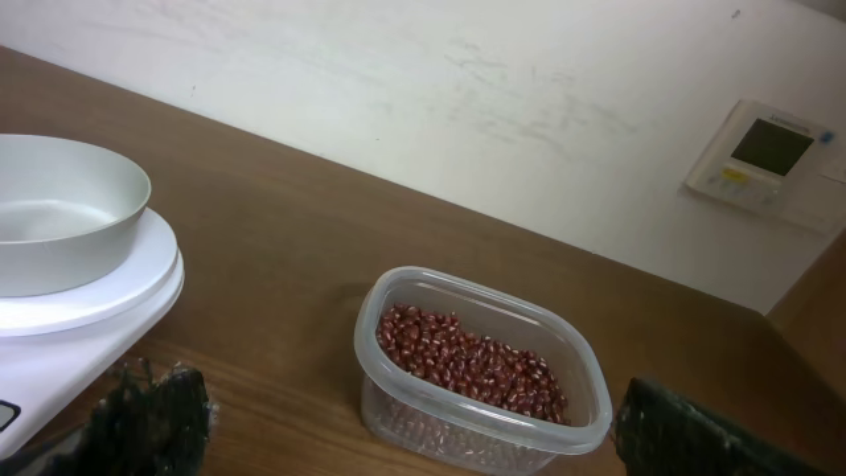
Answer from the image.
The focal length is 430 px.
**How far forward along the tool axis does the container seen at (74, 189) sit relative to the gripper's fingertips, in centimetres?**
20.6 cm

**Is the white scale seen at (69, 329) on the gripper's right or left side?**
Left

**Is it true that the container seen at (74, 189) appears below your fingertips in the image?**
No

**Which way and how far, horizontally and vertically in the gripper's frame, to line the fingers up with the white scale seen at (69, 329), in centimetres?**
Left by 19.8 cm, down by 7.6 cm

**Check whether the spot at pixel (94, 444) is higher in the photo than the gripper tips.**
No

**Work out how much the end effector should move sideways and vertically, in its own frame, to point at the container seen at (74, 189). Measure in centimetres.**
Left by 23.9 cm, down by 2.1 cm

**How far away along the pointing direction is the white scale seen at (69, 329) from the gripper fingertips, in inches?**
4.8 in

